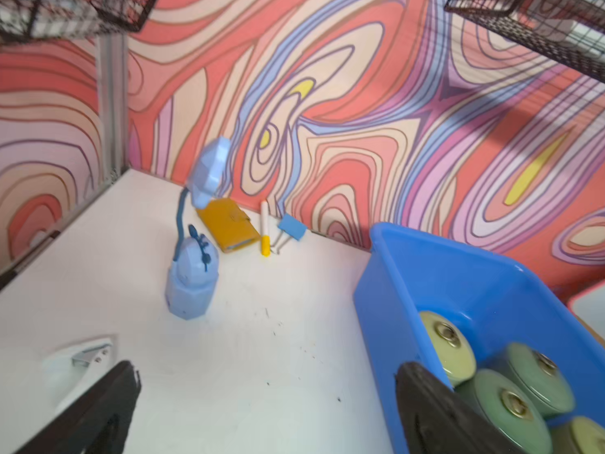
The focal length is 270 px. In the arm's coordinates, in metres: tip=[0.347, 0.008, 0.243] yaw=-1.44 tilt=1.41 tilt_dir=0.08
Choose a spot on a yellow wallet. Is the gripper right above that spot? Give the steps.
Yellow wallet: at (227, 221)
Spot straight below the gripper: below the image
Offset right in the image ≈ -0.005 m
Offset up in the image ≈ 0.340 m
Image right, in the arm's axes = (cos(yaw), sin(yaw)) = (cos(-1.44), sin(-1.44)) = (0.130, -0.991)
Image up, in the arm's axes = (-sin(yaw), cos(yaw)) = (0.991, 0.130)
Move = offset right * image right + offset up * image up = -0.005 * (0.130, -0.991) + 0.340 * (0.991, 0.130) = (0.336, 0.049) m
New position = tip + move = (0.347, 0.008) + (0.336, 0.049) = (0.683, 0.057) m
Distance to move = sqrt(0.336^2 + 0.049^2) = 0.340 m
Lined up (within 0.02 m)? 0.340 >= 0.02, so no
